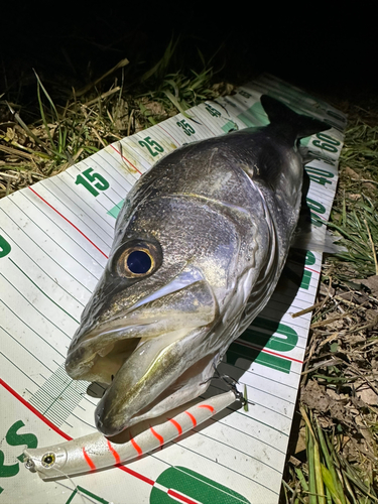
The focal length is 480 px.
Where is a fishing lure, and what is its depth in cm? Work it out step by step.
Location: (126, 452)
Endpoints: (29, 470), (243, 401)
Size in the image = sqrt((243 - 29)**2 + (470 - 401)**2) = 225 px
True size ~ 12.5 cm
Depth = focal length * true size / size in the image = 480 * 12.5 / 225 = 26.7 cm
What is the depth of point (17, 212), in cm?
35.8
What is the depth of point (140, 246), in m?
0.268
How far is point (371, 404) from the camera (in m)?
0.337
